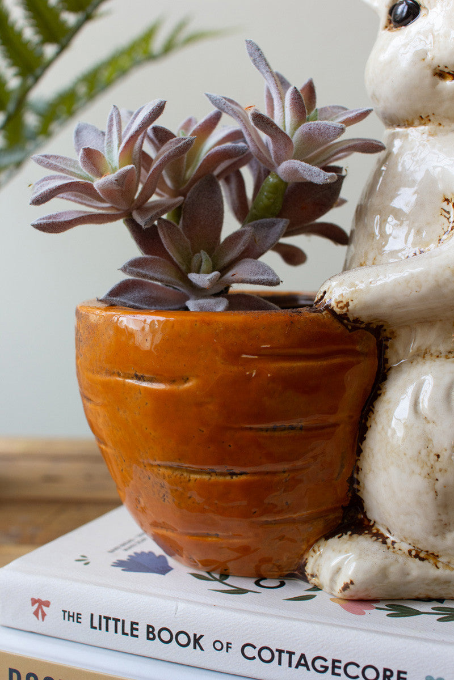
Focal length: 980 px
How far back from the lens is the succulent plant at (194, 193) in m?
Roughly 0.377 m

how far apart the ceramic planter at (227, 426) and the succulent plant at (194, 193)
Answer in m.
Roughly 0.094 m

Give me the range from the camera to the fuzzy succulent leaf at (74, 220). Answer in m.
Roughly 0.364 m

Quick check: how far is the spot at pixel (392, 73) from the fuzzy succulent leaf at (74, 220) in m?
Roughly 0.130 m

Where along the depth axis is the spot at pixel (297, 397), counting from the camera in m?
Roughly 0.344 m

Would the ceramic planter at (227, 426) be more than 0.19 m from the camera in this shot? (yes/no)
Yes

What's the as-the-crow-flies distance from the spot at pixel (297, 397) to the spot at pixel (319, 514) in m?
Roughly 0.050 m

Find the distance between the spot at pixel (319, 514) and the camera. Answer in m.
Roughly 0.364 m

